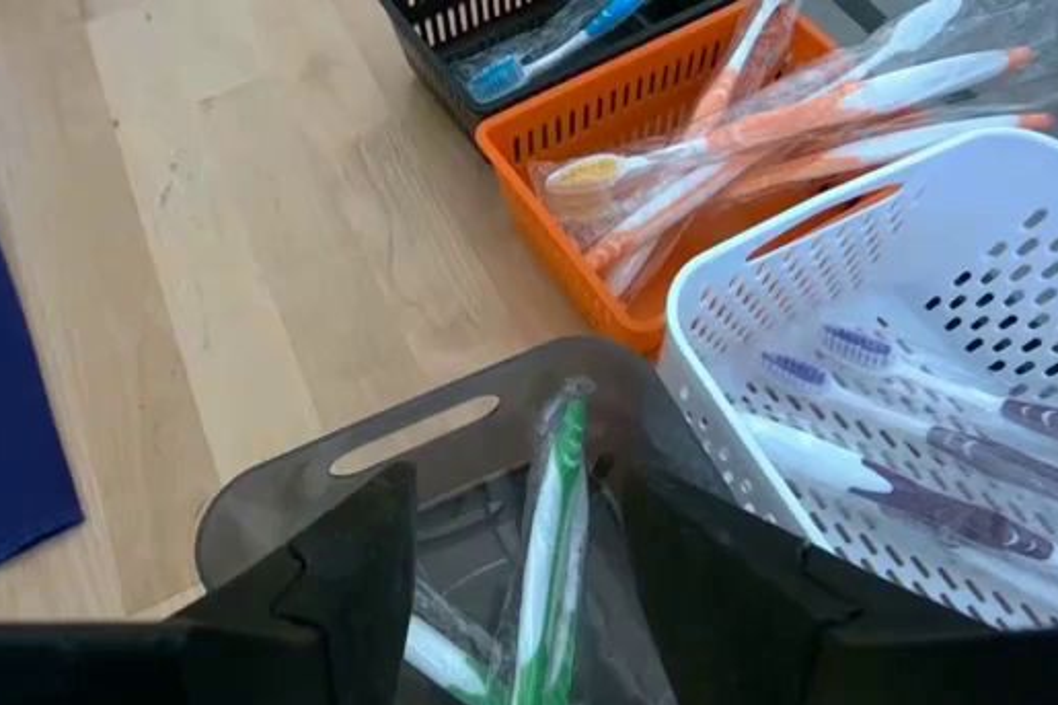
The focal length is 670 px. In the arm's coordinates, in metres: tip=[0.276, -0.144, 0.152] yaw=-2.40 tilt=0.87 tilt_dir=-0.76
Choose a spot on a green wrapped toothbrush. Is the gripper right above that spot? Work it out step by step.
Green wrapped toothbrush: at (551, 539)
Going straight down, the gripper lands at: (514, 611)
Gap right in the image ≈ 0.013 m
Gap up in the image ≈ 0.020 m
Image right, in the arm's axes = (cos(yaw), sin(yaw)) = (cos(-2.40), sin(-2.40)) = (-0.737, -0.675)
Image up, in the arm's axes = (-sin(yaw), cos(yaw)) = (0.675, -0.737)
Move = gap right * image right + gap up * image up = 0.013 * (-0.737, -0.675) + 0.020 * (0.675, -0.737) = (0.004, -0.024) m
New position = tip + move = (0.276, -0.144) + (0.004, -0.024) = (0.280, -0.168) m
Distance to move = sqrt(0.004^2 + (-0.024)^2) = 0.024 m
Lined up (within 0.02 m)? 0.024 >= 0.02, so no
